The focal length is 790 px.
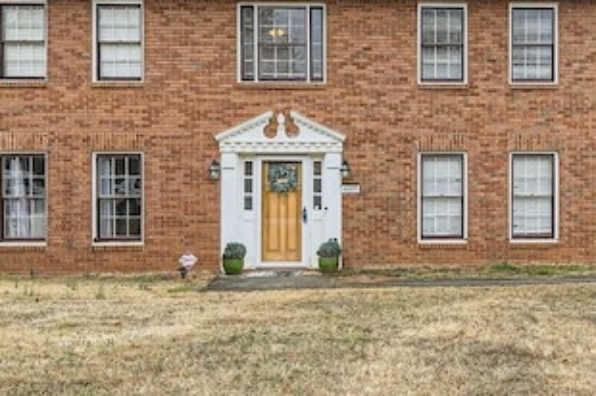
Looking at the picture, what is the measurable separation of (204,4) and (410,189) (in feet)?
17.3

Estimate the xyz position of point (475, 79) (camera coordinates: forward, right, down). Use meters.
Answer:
(15.11, 3.47, -2.32)

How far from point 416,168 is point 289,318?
660cm

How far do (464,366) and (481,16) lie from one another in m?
10.1

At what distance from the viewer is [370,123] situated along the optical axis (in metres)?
15.3

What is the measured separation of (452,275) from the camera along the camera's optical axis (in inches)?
538

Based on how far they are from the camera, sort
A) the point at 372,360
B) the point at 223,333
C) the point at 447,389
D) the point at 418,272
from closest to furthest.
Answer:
the point at 447,389 → the point at 372,360 → the point at 223,333 → the point at 418,272

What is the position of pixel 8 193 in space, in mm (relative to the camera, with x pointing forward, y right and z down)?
(16208, -5466, -98)

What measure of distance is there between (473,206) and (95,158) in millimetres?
7336

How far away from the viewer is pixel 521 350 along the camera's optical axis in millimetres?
7151

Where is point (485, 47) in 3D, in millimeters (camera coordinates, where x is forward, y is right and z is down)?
(15083, 3657, -2957)

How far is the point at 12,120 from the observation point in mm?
15939

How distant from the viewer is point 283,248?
15.5 m

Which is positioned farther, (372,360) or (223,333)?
(223,333)

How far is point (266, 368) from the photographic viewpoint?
676 cm

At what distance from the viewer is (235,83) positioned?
1548cm

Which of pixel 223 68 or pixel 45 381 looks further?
pixel 223 68

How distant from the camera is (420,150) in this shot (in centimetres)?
1520

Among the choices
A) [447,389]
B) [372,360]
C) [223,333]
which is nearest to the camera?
[447,389]

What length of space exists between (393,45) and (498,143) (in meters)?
2.81

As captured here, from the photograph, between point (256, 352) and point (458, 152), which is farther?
point (458, 152)

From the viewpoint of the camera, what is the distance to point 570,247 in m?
15.0

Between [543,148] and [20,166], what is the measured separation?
10.1m
